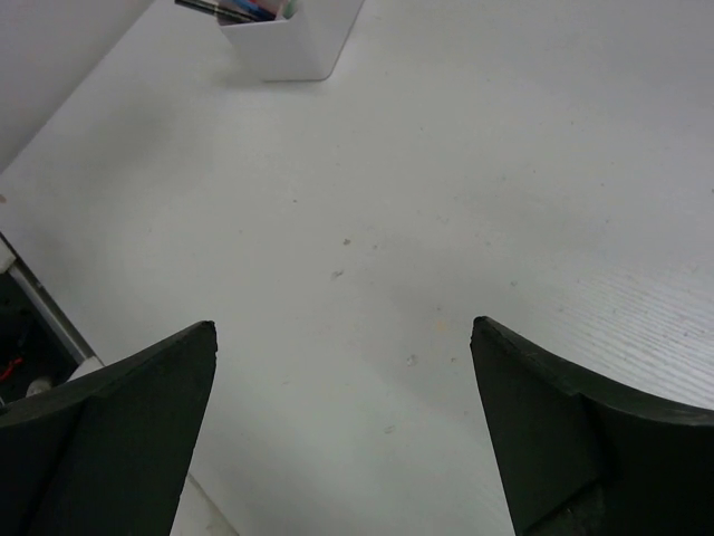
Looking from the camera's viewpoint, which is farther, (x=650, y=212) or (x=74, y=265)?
(x=74, y=265)

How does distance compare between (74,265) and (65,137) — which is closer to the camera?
(74,265)

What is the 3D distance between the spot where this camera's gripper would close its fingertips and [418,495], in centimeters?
16.2

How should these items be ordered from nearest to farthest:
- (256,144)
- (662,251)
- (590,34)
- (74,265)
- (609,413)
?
1. (609,413)
2. (662,251)
3. (590,34)
4. (256,144)
5. (74,265)

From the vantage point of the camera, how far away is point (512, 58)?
1.185 ft

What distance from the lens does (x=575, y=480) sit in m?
0.078

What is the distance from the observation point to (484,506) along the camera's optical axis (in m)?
0.244

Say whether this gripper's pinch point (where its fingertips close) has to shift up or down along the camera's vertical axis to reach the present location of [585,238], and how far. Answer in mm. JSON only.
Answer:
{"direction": "up", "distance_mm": 40}

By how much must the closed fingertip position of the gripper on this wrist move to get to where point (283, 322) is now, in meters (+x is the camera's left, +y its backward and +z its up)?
(0.053, -0.190, -0.020)

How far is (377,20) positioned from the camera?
441 mm

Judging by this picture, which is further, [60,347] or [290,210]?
[60,347]

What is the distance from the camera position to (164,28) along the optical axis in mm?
595

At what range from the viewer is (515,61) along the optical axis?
0.358 meters

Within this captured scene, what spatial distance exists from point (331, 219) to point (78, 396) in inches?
11.34

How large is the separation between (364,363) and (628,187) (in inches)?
8.26

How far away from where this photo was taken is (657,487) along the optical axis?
57mm

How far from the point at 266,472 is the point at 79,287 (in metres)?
0.292

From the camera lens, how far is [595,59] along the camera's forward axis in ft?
1.089

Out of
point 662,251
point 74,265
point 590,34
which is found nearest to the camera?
point 662,251

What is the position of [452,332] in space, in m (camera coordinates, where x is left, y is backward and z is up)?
(-0.061, -0.289, -0.040)

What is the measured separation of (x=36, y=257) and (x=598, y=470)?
0.585 meters

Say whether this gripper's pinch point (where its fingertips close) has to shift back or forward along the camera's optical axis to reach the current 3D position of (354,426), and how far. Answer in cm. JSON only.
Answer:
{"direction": "forward", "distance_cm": 13.9}

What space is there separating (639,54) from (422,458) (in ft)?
1.066

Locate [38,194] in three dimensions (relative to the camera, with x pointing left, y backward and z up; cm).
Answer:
(39.9, -54.2, 9.5)

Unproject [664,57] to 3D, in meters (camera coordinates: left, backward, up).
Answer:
(-0.219, -0.312, 0.153)

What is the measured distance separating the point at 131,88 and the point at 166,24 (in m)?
0.113

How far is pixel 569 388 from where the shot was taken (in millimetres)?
86
